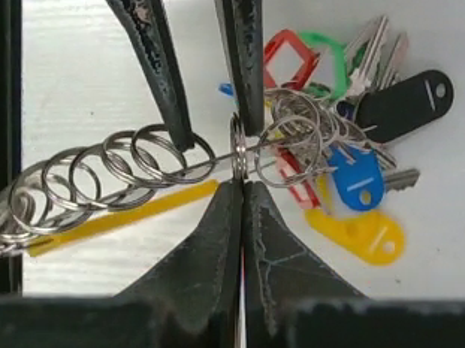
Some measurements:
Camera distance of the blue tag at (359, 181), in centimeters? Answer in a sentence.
In camera coordinates, the blue tag at (359, 181) has a depth of 24.7 cm.

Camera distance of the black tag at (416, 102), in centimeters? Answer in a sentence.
In camera coordinates, the black tag at (416, 102) has a depth of 24.8 cm.

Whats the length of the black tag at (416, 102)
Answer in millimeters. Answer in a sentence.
The longest visible dimension of the black tag at (416, 102) is 45 mm.

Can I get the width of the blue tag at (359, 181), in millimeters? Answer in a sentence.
The blue tag at (359, 181) is approximately 19 mm in width.

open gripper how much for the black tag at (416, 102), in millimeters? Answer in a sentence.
The real-world width of the black tag at (416, 102) is close to 20 mm.

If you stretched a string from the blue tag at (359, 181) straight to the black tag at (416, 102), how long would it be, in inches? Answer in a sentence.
The distance from the blue tag at (359, 181) to the black tag at (416, 102) is 1.6 in.

